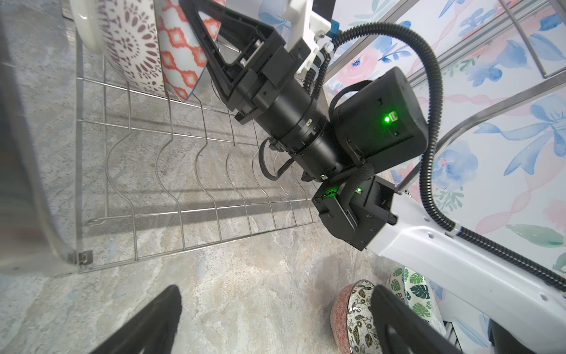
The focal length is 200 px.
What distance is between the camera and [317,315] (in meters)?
0.316

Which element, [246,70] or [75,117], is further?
[75,117]

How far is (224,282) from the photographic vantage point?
0.245 m

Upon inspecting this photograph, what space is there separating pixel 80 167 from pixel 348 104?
262 millimetres

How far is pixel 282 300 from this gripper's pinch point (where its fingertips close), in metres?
0.222

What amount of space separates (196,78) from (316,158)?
0.456 feet

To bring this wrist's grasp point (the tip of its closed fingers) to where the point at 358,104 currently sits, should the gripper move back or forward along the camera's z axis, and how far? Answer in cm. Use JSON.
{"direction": "forward", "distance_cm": 7.2}

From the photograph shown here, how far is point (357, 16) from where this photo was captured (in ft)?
1.456

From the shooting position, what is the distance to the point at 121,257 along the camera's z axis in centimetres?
19.4

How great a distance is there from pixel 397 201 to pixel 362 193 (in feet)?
0.134

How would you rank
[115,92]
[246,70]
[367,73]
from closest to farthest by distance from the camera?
[246,70] → [115,92] → [367,73]

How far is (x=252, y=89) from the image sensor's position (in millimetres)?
161

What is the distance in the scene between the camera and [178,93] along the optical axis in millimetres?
205

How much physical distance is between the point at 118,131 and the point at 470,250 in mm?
373

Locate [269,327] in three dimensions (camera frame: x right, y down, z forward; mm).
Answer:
(-11, 181, 263)

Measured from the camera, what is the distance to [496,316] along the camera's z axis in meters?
0.179

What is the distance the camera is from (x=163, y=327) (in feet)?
0.257

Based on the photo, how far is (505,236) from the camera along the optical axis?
1.767 feet

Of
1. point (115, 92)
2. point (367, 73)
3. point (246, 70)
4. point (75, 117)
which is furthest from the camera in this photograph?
point (367, 73)

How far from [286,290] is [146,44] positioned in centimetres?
31.2

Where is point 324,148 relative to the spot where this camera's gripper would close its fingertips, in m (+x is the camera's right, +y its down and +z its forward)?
(0.046, -0.081, 0.101)

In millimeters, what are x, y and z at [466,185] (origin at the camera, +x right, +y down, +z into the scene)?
(568, 10, 598)

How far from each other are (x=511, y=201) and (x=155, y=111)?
0.841 meters

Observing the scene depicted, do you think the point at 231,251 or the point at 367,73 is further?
the point at 367,73

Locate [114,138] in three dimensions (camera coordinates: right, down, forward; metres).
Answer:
(-0.182, -0.044, 0.220)

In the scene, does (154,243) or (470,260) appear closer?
(470,260)

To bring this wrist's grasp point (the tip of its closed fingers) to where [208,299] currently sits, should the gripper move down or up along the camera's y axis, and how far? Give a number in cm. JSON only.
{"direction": "down", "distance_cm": 7.7}
